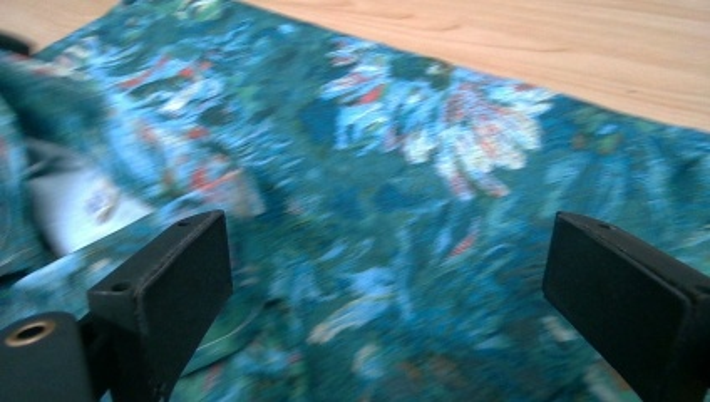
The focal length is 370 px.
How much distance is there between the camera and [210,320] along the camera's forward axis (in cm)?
8.3

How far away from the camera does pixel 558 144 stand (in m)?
0.152

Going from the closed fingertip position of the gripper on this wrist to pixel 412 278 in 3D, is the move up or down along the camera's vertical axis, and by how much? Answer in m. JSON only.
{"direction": "down", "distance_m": 0.021}

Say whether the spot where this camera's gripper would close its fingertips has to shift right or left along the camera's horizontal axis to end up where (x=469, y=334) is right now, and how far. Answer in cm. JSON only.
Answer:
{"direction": "right", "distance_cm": 2.8}

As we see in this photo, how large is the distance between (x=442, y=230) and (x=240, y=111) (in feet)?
0.393

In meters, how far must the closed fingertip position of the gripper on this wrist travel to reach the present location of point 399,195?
0.040

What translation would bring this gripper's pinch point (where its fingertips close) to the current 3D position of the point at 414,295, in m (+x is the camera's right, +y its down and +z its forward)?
(0.012, 0.026, 0.012)

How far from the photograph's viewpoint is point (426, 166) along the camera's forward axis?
0.156 meters

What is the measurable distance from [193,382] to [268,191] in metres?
0.076

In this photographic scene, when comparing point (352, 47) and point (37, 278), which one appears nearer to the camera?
point (37, 278)

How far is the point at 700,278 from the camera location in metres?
0.061

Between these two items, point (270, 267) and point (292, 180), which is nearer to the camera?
point (270, 267)

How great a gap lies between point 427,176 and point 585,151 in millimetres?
64

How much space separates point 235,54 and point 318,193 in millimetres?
120

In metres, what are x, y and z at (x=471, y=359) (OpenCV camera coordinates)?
(0.036, 0.049, 0.111)

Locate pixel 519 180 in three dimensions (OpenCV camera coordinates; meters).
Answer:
(0.066, -0.008, 0.144)

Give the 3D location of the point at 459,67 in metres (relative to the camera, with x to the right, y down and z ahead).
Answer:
(0.053, -0.066, 0.181)

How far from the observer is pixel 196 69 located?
0.212m

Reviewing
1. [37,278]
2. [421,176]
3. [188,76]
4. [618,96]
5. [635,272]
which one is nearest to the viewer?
[635,272]

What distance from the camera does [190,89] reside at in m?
0.202

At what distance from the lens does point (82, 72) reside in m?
0.229

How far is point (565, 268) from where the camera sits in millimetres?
85

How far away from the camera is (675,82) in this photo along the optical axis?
0.180m

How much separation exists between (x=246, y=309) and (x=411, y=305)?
2.28 inches

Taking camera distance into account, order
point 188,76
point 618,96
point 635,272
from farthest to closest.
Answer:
point 188,76 > point 618,96 > point 635,272

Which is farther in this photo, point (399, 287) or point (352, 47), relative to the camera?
point (352, 47)

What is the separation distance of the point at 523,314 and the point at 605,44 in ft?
0.576
